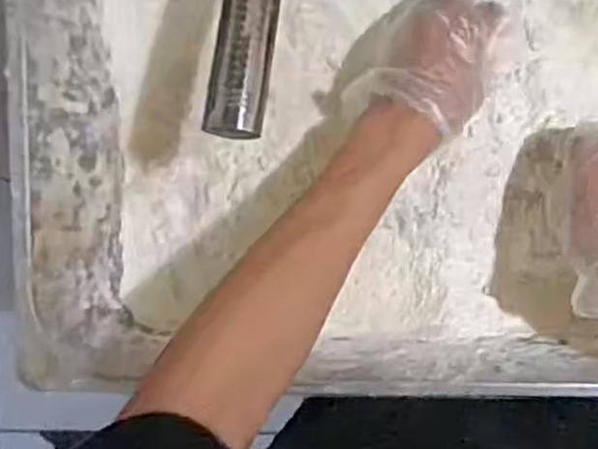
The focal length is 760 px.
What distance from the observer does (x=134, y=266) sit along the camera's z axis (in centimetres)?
64.5

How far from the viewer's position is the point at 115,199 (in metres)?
0.629

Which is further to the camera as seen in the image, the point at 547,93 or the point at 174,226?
the point at 174,226

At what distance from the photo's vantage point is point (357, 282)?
2.077ft

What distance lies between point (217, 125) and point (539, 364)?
0.264 metres

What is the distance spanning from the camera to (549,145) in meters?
0.580

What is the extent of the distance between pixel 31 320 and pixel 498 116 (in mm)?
360

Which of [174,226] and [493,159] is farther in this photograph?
[174,226]

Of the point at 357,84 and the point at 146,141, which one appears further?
the point at 146,141

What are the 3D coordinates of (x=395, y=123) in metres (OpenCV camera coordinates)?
(0.066, -0.067, 0.506)

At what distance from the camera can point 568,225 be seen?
0.502 m

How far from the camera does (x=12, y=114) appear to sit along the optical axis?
0.529 metres

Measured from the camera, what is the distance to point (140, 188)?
64.9 centimetres

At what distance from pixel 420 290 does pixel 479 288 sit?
0.049m

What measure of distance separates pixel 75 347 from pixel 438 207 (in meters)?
0.272

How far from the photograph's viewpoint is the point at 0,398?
1.597 meters

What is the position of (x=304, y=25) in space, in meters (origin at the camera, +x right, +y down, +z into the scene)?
(0.008, -0.157, 0.627)

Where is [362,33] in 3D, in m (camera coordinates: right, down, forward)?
(0.053, -0.153, 0.622)

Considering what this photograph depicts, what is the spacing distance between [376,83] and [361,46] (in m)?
0.086

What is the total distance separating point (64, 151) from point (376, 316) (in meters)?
0.255

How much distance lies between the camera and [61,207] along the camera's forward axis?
560 millimetres
